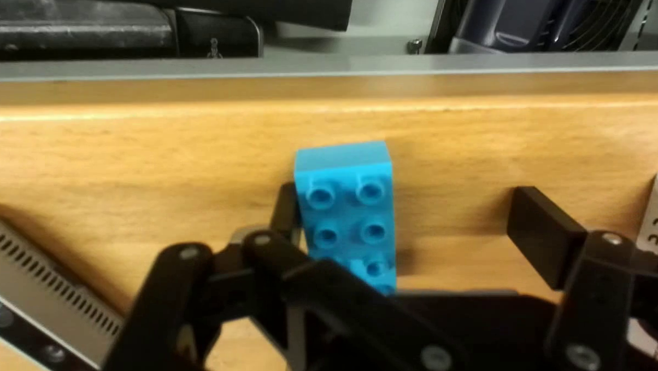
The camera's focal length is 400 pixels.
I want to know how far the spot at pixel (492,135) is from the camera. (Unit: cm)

14.6 cm.

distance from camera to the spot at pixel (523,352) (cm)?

7.8 cm.

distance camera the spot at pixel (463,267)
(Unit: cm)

18.1 cm.

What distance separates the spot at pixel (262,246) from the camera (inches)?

4.4 in.

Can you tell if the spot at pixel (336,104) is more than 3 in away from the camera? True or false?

True.

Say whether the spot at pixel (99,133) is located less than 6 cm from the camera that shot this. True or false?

False.

